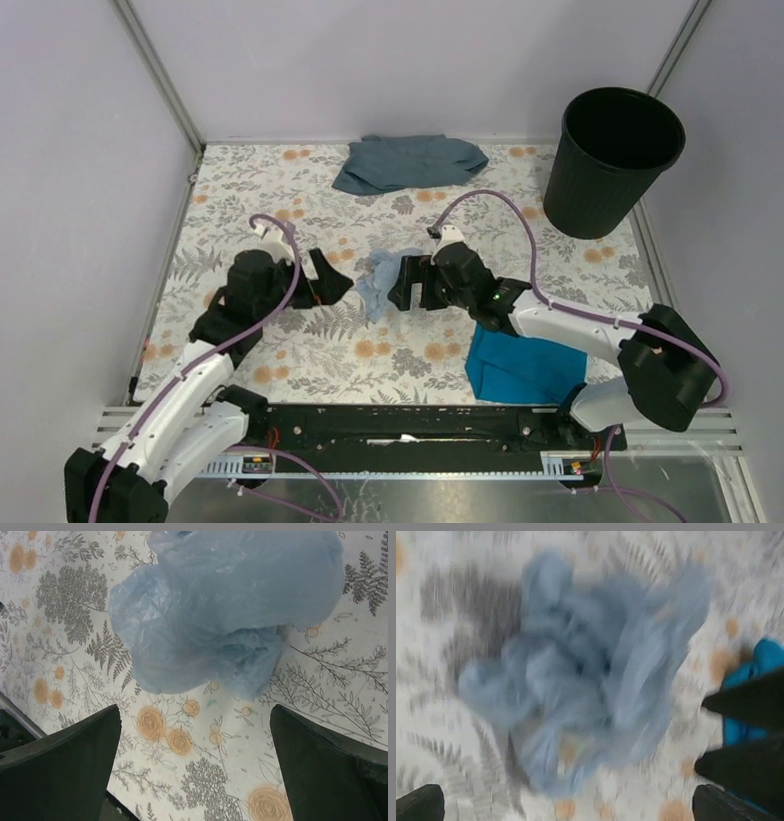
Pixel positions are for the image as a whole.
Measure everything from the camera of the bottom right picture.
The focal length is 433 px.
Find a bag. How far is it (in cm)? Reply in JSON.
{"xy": [591, 680], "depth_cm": 25.9}
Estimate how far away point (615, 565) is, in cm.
38.2
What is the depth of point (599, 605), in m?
0.24
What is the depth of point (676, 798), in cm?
38.8
